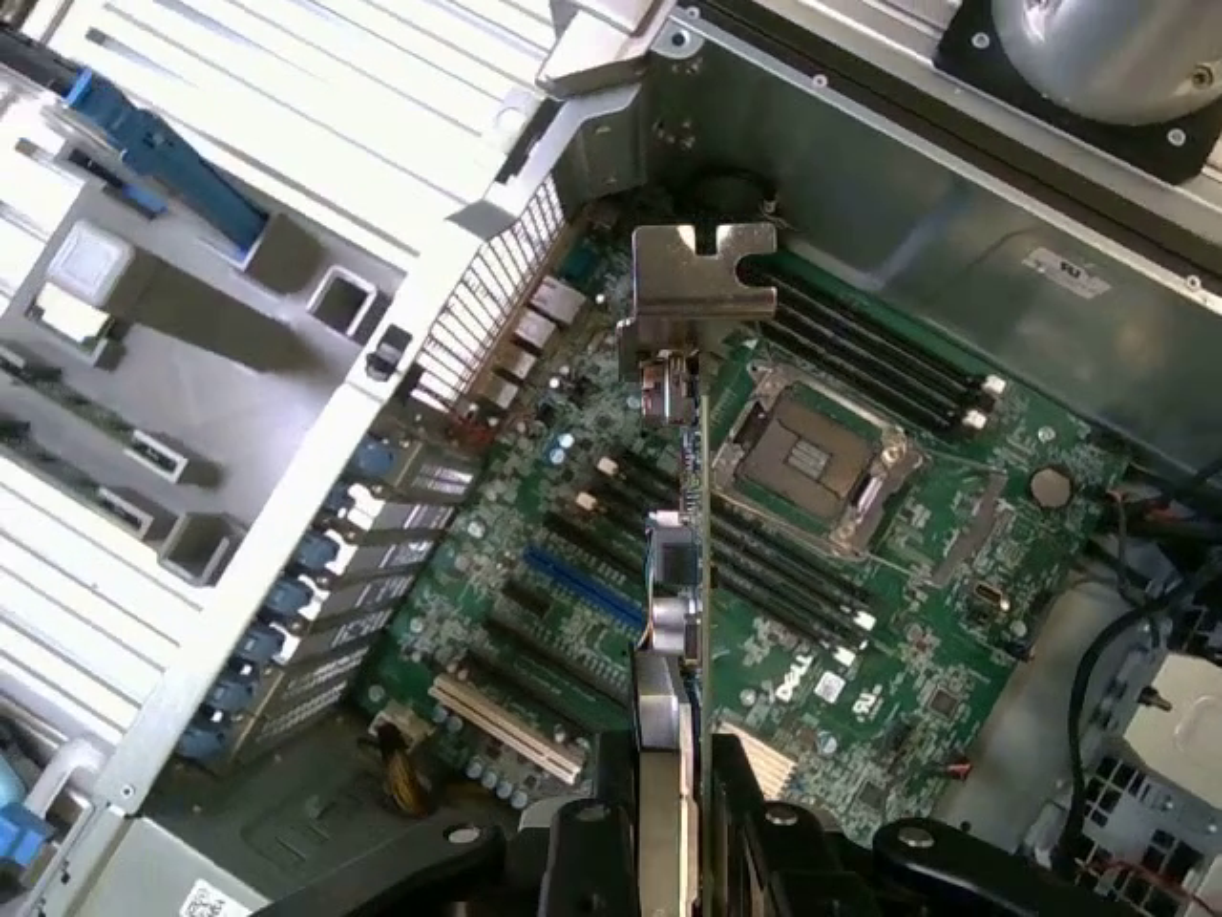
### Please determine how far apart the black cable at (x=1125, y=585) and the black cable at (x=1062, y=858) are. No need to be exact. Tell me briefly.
About 135 millimetres.

